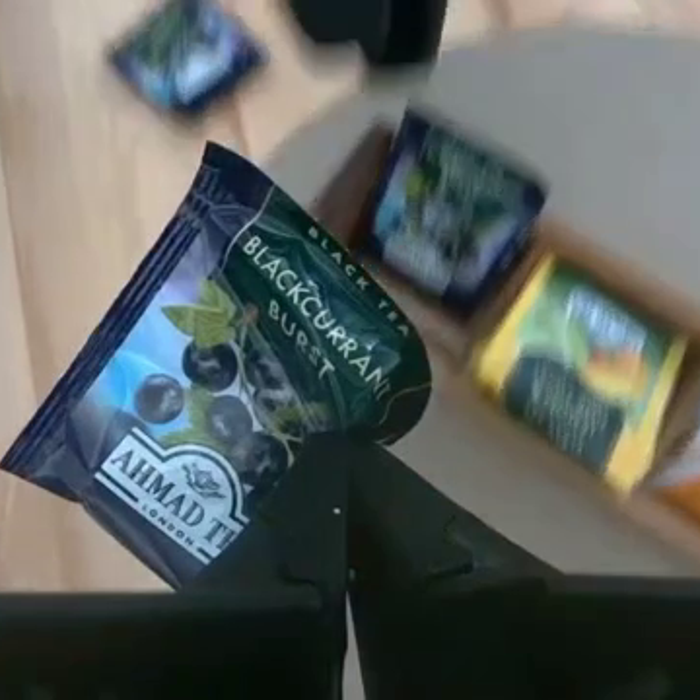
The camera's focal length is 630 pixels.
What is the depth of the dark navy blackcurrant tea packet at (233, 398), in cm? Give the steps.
Physical size ≈ 6.8 cm
Edges: (132, 548), (339, 245)
Size in the image = √((339 - 132)² + (548 - 245)²) = 367 px
Depth = focal length · physical size / size in the image = 630 · 6.8 / 367 = 11.7 cm
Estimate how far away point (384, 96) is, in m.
0.319
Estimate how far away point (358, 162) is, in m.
0.250
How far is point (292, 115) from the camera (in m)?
0.329
